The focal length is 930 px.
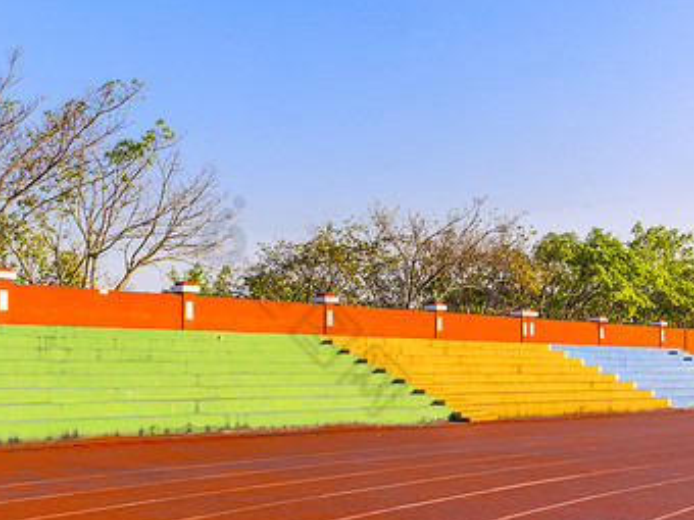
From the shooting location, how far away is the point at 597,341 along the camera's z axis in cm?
3679

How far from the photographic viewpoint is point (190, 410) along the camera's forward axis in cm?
1691

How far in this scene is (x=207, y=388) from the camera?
18.3 m

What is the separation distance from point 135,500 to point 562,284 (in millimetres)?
44488

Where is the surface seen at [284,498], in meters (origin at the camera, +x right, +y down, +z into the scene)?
(-0.62, 2.36, 9.05)

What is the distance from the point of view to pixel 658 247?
54333 millimetres

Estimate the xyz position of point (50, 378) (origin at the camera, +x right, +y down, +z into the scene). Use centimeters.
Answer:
(-537, 214, 1645)

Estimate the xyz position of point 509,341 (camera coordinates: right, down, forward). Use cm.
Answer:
(570, 290, 3299)

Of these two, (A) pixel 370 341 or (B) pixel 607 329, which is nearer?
(A) pixel 370 341

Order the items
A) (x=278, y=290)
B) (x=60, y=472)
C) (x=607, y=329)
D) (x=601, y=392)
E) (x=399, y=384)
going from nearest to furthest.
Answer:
(x=60, y=472) → (x=399, y=384) → (x=601, y=392) → (x=607, y=329) → (x=278, y=290)

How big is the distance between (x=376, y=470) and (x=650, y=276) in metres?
42.2

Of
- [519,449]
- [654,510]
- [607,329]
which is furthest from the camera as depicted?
[607,329]

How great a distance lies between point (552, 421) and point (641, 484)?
12.0 meters

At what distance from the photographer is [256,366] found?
68.6 ft

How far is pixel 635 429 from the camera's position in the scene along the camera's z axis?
20.0 m

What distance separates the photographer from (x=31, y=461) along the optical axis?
466 inches

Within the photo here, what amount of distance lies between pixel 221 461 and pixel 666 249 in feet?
153

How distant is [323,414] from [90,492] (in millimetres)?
9825

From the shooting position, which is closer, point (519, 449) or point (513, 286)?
point (519, 449)

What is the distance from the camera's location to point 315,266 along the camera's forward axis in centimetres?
4487

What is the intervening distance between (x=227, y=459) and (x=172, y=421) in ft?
13.1

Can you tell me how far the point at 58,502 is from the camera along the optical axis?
850cm

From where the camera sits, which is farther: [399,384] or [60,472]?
[399,384]
